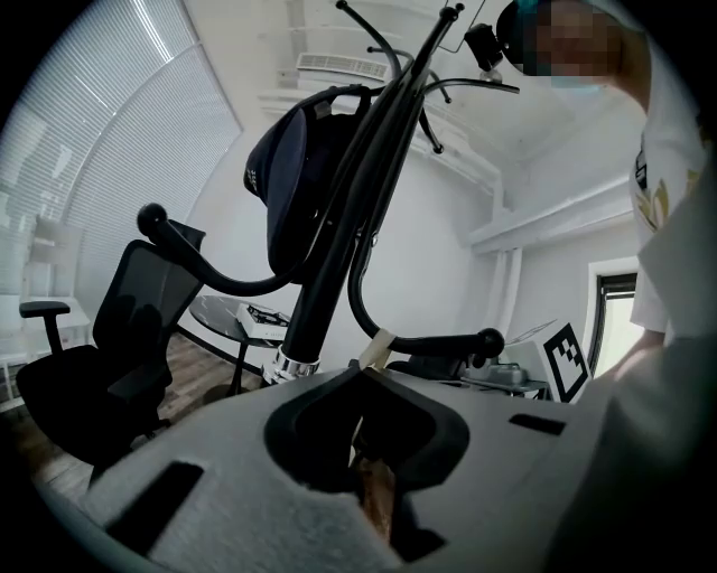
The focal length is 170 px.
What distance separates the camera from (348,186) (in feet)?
0.434

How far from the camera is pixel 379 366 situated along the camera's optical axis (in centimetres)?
11.1

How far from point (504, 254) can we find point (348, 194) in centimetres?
191.9

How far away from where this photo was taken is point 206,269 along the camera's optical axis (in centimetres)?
8.5

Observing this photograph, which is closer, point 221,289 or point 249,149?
point 221,289

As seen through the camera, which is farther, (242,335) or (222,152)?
(222,152)

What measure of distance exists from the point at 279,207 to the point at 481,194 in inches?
99.56

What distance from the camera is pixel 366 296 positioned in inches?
61.32

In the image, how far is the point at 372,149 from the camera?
5.27 inches

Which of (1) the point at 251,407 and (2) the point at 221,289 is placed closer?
(1) the point at 251,407

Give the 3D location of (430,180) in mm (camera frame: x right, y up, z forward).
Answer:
(825, 1204, 1682)

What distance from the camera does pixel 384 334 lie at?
122mm

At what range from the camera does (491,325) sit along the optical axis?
130.2 cm

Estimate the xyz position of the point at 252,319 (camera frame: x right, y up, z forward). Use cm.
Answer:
(-50.4, -16.4, 71.9)

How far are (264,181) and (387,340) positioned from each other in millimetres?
167

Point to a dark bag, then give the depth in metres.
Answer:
(292, 180), 0.083 metres

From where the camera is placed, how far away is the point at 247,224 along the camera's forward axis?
1491mm

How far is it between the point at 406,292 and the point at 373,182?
1.531 metres
